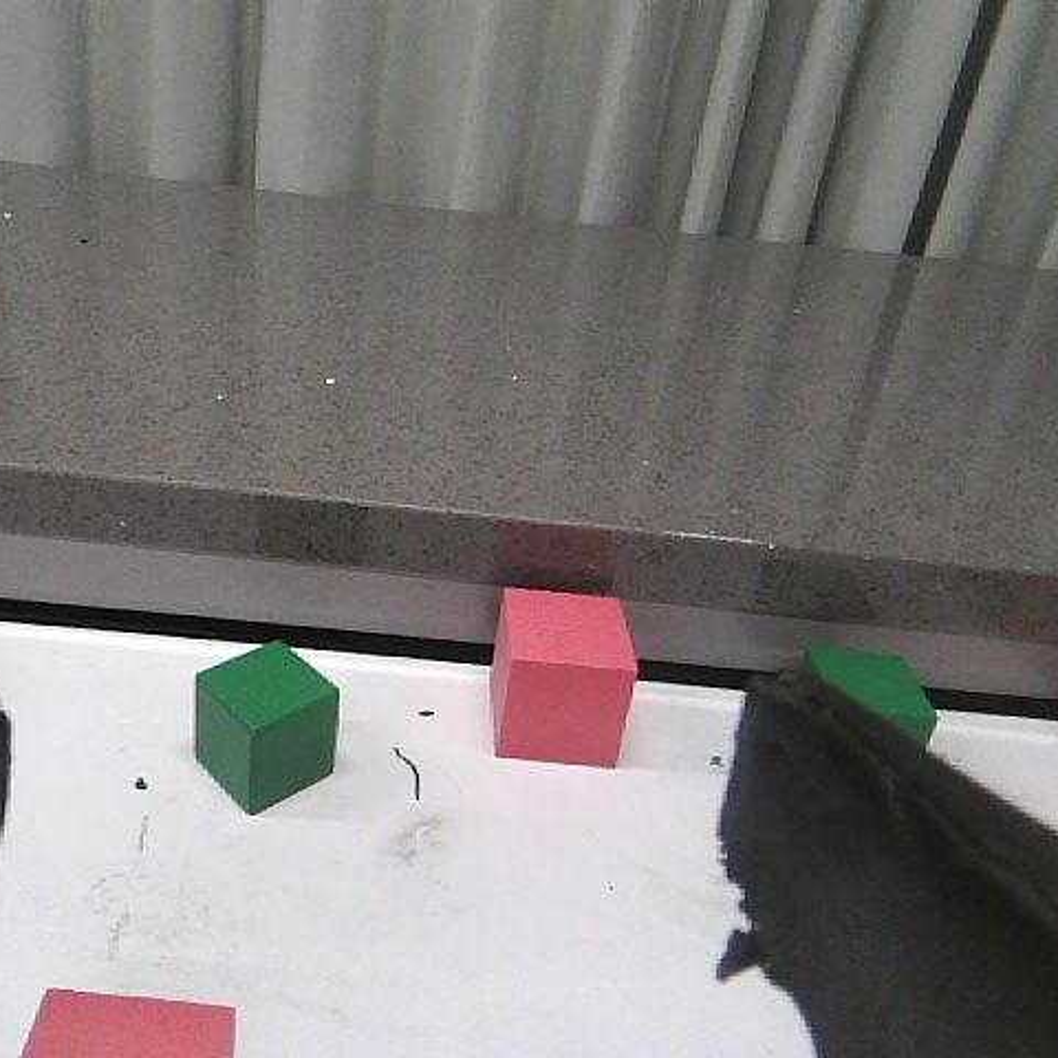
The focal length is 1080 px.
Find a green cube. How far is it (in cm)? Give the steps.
Position in the image: (267, 710)
Opposite edges: (200, 758), (334, 686)
Size in pixels = √((334 - 200)² + (758 - 686)²) = 152 px
True size ≈ 7.2 cm
Depth = focal length · true size / size in pixels = 1080 · 7.2 / 152 = 51.2 cm
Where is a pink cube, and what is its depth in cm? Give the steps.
Position in the image: (567, 662)
Opposite edges: (554, 761), (572, 592)
Size in pixels = √((572 - 554)² + (761 - 592)²) = 170 px
True size ≈ 8.3 cm
Depth = focal length · true size / size in pixels = 1080 · 8.3 / 170 = 52.7 cm
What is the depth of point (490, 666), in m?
0.592
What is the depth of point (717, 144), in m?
1.056
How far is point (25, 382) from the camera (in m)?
0.638
